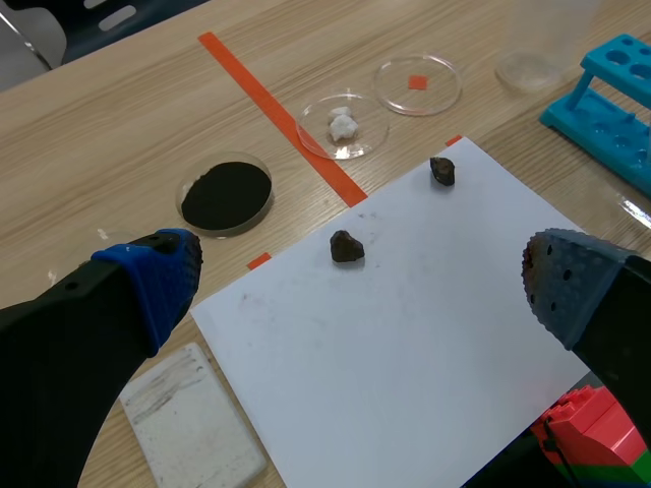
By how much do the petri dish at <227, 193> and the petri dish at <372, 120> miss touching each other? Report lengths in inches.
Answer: 1.8 inches
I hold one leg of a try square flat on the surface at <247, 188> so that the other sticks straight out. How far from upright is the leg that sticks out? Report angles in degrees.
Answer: 2 degrees
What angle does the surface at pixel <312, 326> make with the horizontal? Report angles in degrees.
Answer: 0 degrees
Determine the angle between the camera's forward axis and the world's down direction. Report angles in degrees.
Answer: 30 degrees
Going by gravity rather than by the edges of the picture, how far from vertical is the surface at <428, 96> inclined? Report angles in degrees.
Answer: 90 degrees
